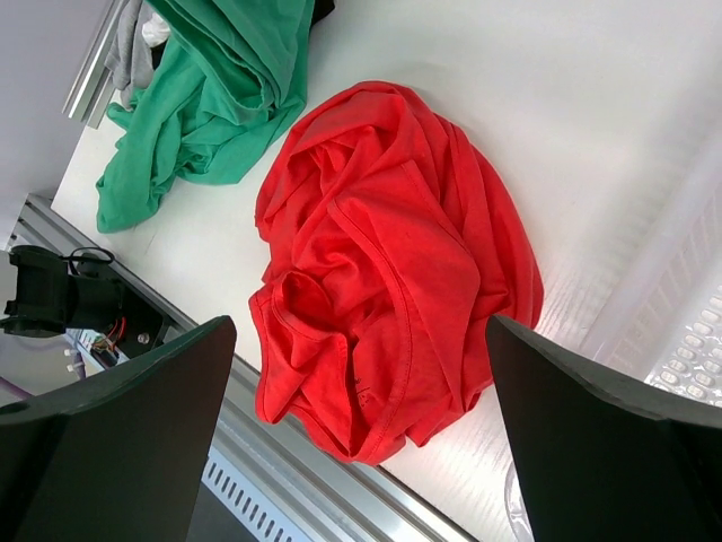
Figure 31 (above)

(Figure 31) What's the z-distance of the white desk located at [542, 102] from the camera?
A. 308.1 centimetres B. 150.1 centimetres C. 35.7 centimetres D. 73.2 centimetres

C

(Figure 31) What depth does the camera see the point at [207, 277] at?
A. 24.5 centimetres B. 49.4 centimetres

B

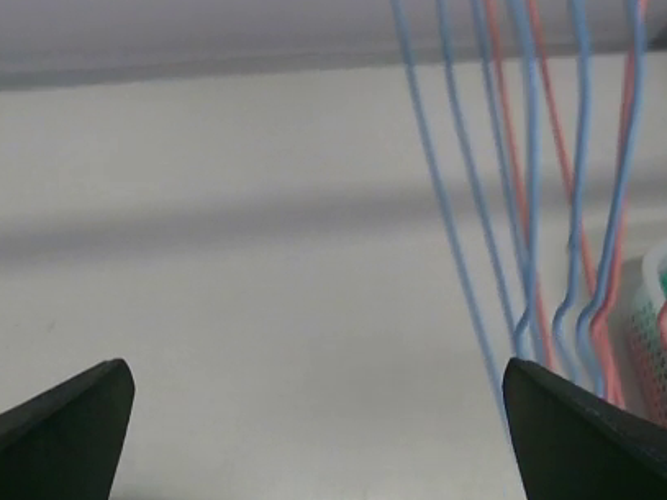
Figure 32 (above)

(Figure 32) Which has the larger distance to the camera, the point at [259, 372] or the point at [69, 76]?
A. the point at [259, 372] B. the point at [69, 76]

B

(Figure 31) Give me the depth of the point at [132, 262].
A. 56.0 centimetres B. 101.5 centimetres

A

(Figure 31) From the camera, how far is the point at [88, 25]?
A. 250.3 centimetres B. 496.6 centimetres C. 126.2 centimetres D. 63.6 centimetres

D

